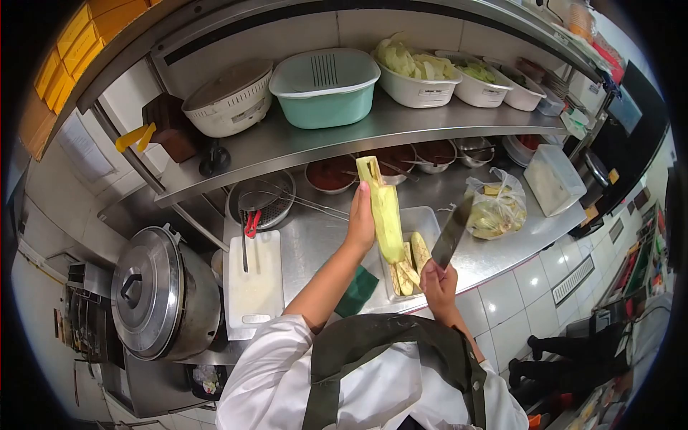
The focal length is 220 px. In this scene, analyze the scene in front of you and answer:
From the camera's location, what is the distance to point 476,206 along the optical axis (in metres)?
0.642

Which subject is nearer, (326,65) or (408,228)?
(326,65)

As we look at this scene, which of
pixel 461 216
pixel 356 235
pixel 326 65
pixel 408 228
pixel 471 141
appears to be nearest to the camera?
pixel 461 216

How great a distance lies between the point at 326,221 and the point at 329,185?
0.125 m

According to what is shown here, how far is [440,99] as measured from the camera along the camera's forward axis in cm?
43.3

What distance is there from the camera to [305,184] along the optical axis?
806 millimetres

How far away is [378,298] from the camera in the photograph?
0.618m

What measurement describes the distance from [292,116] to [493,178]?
0.864 metres

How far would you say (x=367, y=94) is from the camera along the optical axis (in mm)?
398

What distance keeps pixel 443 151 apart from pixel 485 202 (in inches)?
10.06

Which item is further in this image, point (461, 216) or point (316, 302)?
point (316, 302)

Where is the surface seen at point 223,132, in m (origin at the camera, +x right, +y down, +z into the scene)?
(-0.265, -0.183, 0.401)

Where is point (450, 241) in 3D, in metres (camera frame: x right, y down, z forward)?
(0.139, 0.032, 0.271)

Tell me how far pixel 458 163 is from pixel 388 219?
709 millimetres

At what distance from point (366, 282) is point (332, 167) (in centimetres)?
39.3

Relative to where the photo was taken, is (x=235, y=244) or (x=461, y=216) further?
(x=235, y=244)

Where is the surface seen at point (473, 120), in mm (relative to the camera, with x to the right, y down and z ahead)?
(337, -255, 475)

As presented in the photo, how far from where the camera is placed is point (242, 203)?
27.76 inches

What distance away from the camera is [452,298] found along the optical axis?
1.050ft

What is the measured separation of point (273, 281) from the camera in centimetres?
65.5

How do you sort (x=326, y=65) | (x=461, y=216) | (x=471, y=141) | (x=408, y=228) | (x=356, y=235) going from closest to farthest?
(x=461, y=216)
(x=356, y=235)
(x=326, y=65)
(x=408, y=228)
(x=471, y=141)

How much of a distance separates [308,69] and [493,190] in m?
0.769

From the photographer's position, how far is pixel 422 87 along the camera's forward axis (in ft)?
1.291
